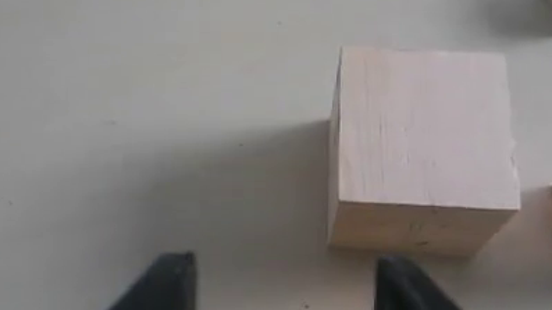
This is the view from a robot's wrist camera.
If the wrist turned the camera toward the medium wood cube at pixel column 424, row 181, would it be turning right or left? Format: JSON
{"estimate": "right"}

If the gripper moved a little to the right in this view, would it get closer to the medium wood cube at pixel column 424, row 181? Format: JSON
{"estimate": "yes"}

